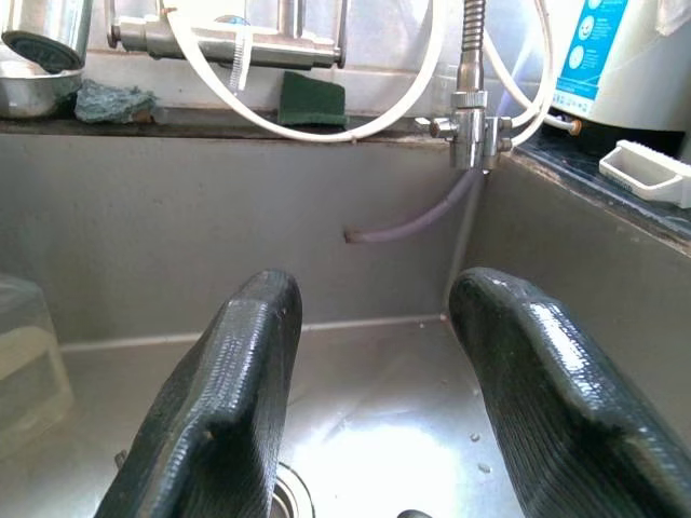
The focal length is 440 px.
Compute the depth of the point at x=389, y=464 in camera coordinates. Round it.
35 centimetres or so.
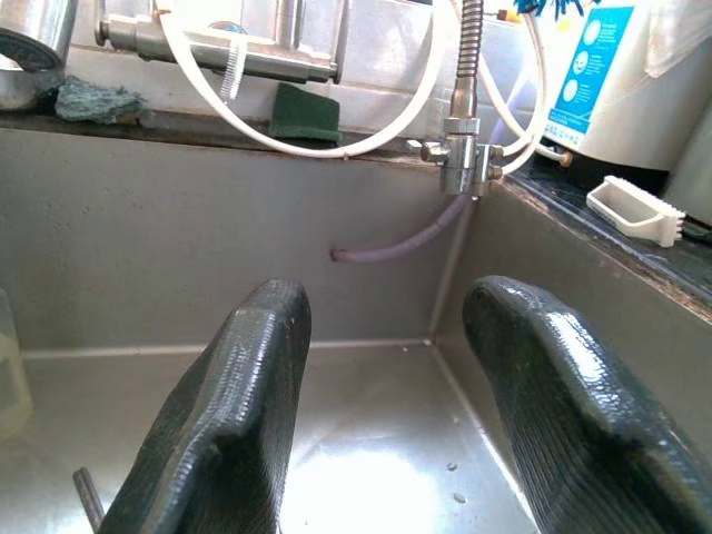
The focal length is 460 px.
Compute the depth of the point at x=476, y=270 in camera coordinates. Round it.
43 centimetres or so.
